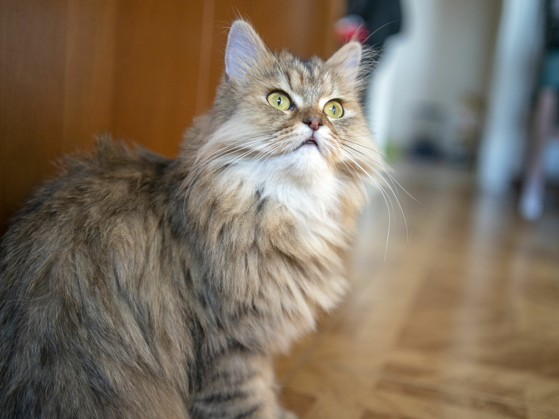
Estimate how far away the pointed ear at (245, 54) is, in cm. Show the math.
Edge pixels: (240, 19), (240, 79)
True size: about 5.2 cm
Size in pixels = 79 - 19 = 60 px
Focal length: about 620 px
Depth = focal length * true size / size in pixels = 620 * 5.2 / 60 = 53.7 cm
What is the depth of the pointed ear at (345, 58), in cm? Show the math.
Edge pixels: (360, 43), (335, 73)
True size: about 3.5 cm
Size in pixels = sqrt((360 - 335)^2 + (73 - 43)^2) = 39 px
Depth = focal length * true size / size in pixels = 620 * 3.5 / 39 = 55.6 cm
